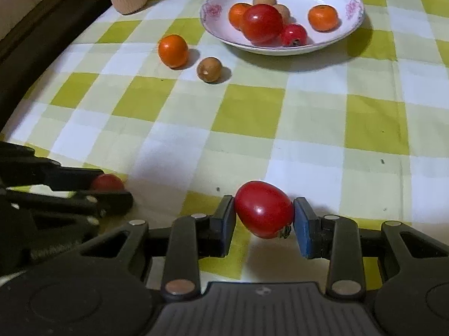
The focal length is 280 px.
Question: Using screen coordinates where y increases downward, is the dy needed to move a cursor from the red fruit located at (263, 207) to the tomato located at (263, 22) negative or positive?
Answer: Negative

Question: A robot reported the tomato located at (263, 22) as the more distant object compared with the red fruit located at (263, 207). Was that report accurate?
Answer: Yes

